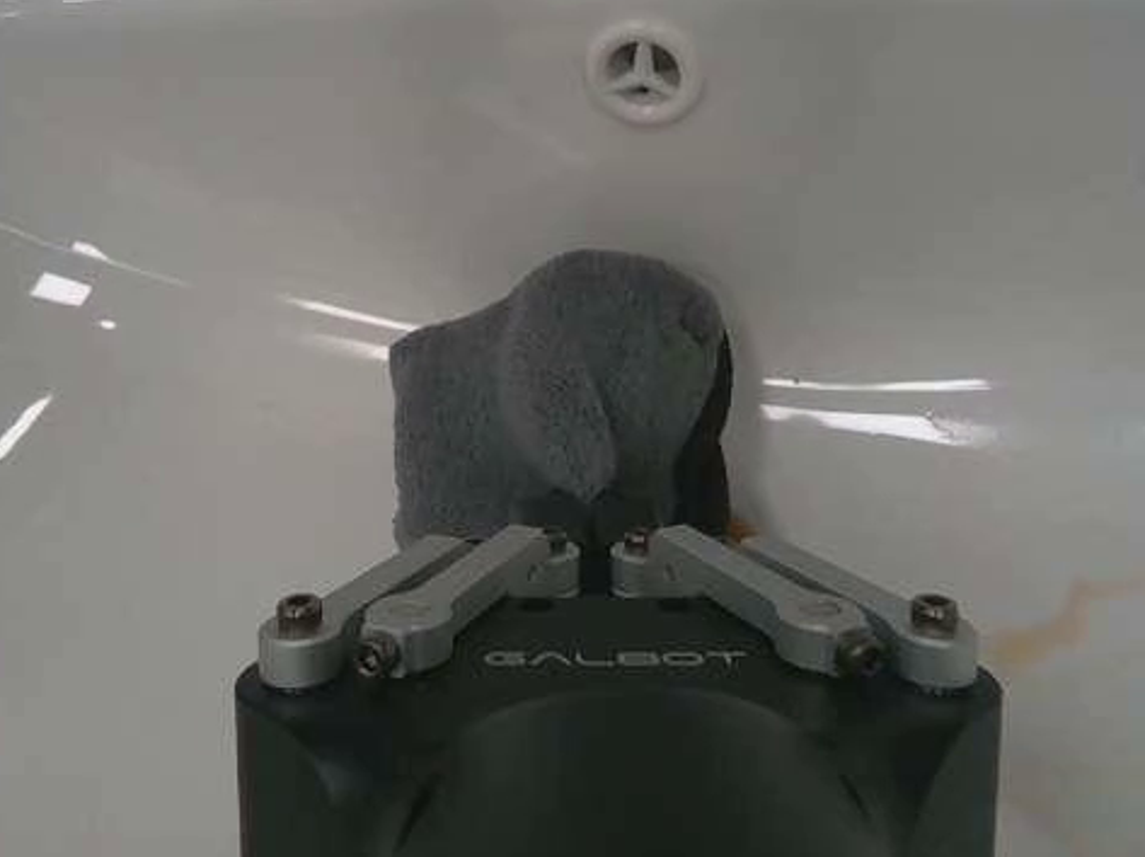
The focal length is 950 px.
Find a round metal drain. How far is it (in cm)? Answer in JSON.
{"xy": [640, 66], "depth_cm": 23.0}
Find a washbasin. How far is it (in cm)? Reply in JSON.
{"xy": [129, 163], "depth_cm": 29.4}
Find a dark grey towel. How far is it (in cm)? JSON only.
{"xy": [565, 405], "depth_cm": 19.7}
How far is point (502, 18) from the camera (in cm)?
23.4
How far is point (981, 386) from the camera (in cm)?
24.5
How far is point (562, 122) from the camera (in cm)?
24.6
